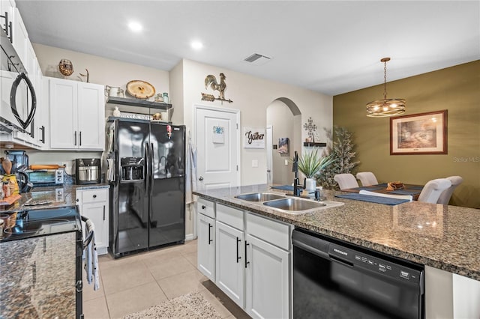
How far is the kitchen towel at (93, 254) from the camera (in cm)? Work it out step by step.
Endpoints: (90, 219), (93, 289)
Actual span: about 34.6 cm
Span in the image = sqrt((93 - 90)^2 + (289 - 219)^2) = 70 px
Focal length: about 240 px
Depth = focal length * actual span / span in the image = 240 * 34.6 / 70 = 118.6 cm
